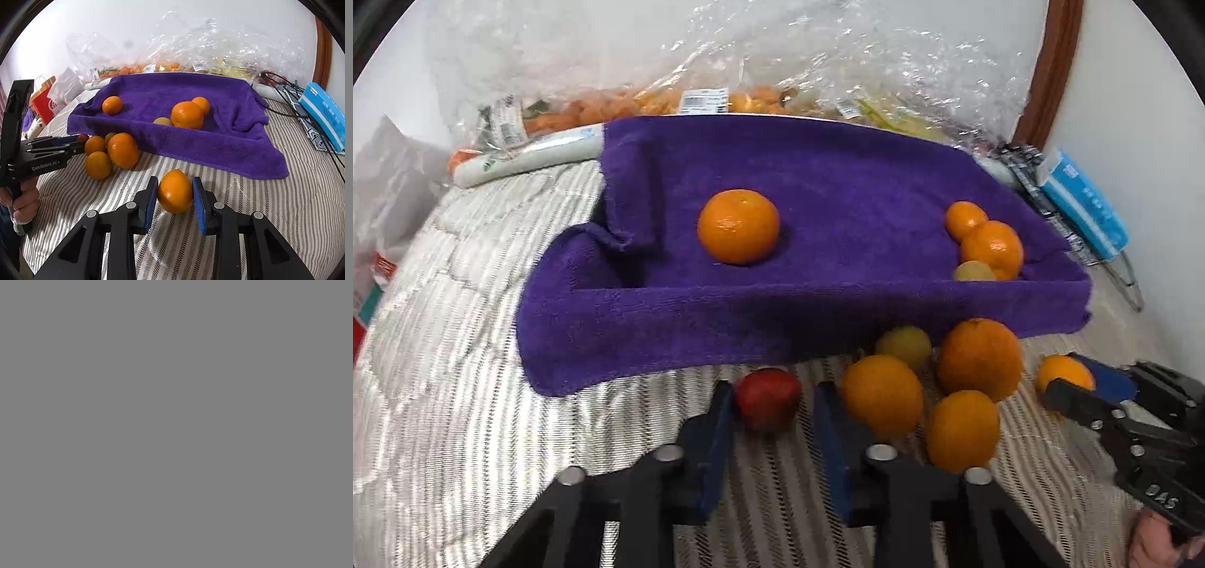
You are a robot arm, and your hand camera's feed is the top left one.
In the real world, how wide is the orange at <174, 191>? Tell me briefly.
About 28 mm across.
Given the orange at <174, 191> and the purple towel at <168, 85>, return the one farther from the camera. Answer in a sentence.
I think the purple towel.
